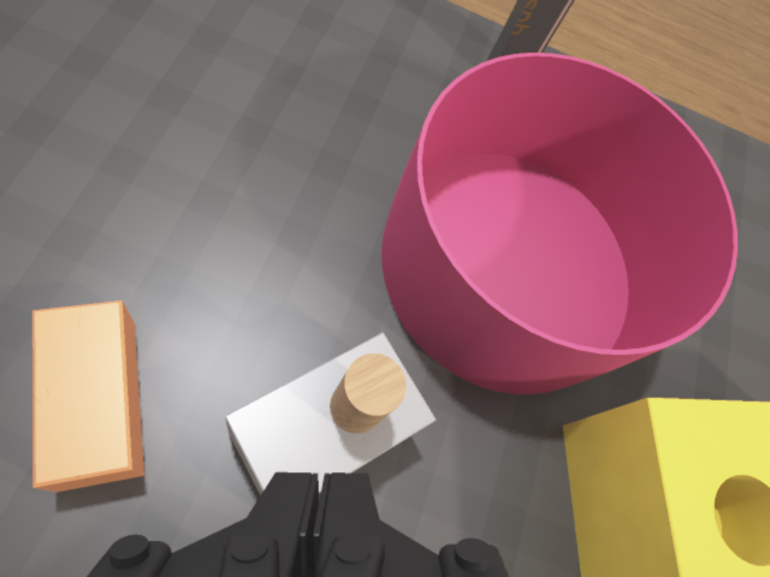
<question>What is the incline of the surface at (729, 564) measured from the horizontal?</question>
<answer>0°</answer>
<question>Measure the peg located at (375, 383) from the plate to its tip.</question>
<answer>1.3 in</answer>
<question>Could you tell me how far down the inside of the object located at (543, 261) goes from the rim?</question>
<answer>2.5 in</answer>
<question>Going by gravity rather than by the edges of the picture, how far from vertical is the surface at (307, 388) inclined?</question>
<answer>90°</answer>
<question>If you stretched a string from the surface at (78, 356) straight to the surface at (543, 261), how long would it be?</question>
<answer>7.7 in</answer>
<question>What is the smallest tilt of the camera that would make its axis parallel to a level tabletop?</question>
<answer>65°</answer>
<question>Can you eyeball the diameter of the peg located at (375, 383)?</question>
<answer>0.7 in</answer>
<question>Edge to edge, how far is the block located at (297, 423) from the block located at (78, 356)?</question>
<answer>1.2 in</answer>
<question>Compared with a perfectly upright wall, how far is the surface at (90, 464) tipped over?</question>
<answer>90°</answer>
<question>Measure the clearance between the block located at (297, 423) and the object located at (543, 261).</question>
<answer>0.8 in</answer>
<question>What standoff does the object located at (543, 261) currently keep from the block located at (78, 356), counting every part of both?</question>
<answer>4.0 in</answer>
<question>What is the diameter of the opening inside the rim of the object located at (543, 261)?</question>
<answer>4.7 in</answer>
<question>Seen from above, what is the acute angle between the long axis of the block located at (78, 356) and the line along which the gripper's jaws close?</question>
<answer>77°</answer>
